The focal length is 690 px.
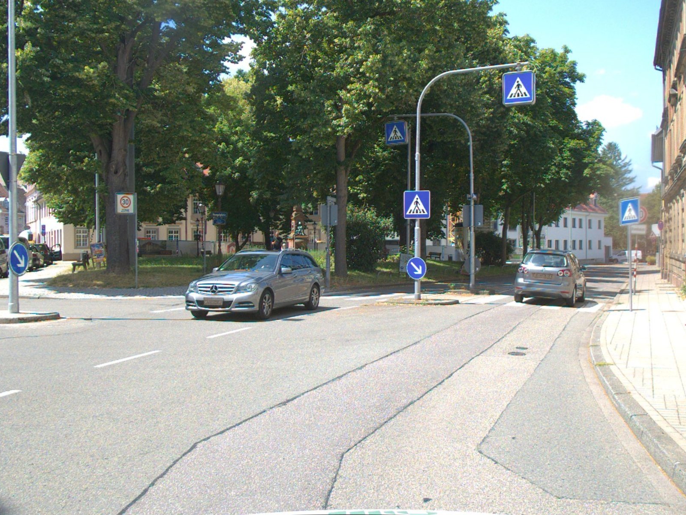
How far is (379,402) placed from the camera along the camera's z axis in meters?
6.97

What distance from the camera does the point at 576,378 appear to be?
8489 millimetres

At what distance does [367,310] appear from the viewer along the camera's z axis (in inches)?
646

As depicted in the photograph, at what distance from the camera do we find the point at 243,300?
14.6 metres

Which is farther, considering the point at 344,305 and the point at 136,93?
the point at 136,93

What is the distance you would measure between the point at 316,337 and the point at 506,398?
16.0 ft

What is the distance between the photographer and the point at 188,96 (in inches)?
1147

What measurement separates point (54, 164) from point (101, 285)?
12.7 m

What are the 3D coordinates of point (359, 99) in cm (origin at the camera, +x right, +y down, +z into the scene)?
(58, -531, 2442)

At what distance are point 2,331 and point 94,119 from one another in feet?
43.4

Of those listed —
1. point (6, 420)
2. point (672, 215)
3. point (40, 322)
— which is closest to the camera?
point (6, 420)

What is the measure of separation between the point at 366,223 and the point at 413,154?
4404 mm

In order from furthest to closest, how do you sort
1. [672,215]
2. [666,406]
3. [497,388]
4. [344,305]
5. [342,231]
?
[672,215] → [342,231] → [344,305] → [497,388] → [666,406]

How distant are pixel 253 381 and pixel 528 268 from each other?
13.8 metres

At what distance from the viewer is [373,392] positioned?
747 centimetres

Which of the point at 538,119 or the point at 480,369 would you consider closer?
the point at 480,369

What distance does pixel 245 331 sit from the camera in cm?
1242

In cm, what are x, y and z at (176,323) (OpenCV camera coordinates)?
(-326, 122, 1354)

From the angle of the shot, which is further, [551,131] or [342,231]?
[551,131]

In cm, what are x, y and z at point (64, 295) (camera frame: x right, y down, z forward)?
(-849, 110, 2119)

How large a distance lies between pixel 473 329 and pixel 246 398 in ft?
23.0

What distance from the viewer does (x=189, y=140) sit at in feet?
95.8

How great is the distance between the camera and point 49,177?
115 ft
